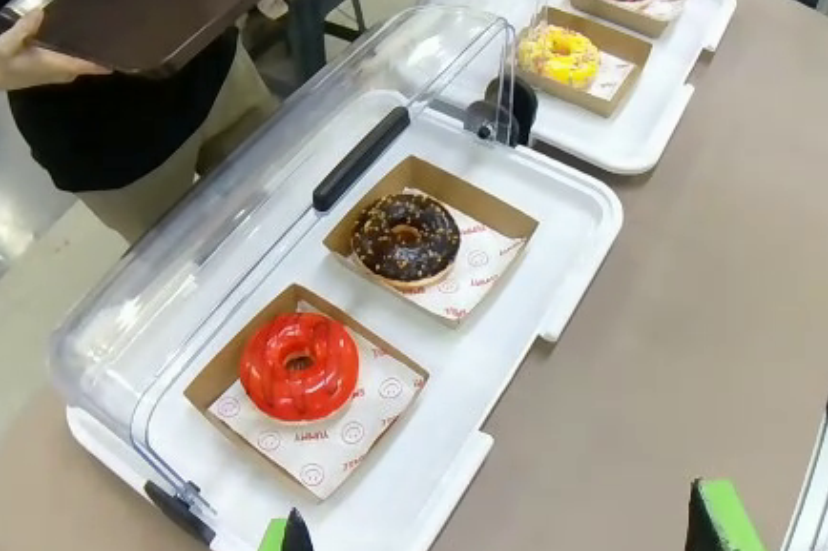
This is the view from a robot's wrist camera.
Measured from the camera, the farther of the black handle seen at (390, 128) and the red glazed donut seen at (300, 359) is the red glazed donut.
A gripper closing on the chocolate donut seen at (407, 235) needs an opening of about 92 millimetres.
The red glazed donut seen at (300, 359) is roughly 89 millimetres across.
